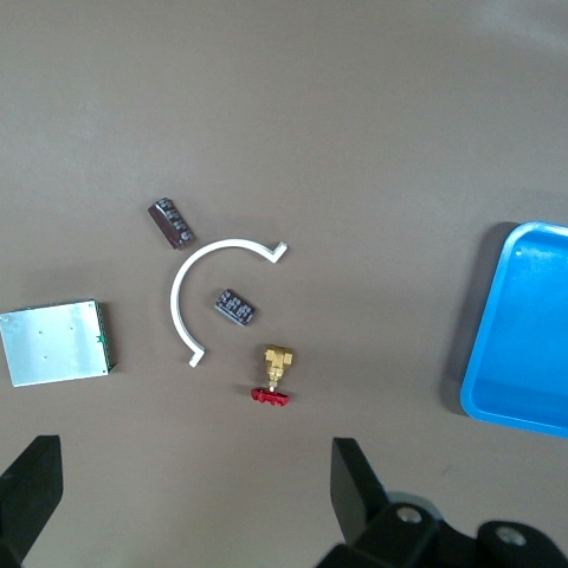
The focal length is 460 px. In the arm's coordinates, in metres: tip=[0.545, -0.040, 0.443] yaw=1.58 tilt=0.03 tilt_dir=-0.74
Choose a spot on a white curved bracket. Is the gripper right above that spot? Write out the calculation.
White curved bracket: pixel (233, 243)
Going straight down, the gripper lands at: (224, 301)
Gap right in the image: about 0.013 m
Gap up in the image: about 0.074 m
Image right, in the arm's axes = (cos(yaw), sin(yaw)) = (cos(1.58), sin(1.58)) = (-0.009, 1.000)
Image up, in the arm's axes = (-sin(yaw), cos(yaw)) = (-1.000, -0.009)
Move = gap right * image right + gap up * image up = 0.013 * (-0.009, 1.000) + 0.074 * (-1.000, -0.009) = (-0.074, 0.012) m
New position = tip + move = (0.545, -0.040) + (-0.074, 0.012) = (0.471, -0.028) m
Length of the move = sqrt((-0.074)^2 + 0.012^2) = 0.075 m
Lined up (within 0.02 m)? 0.075 >= 0.02, so no
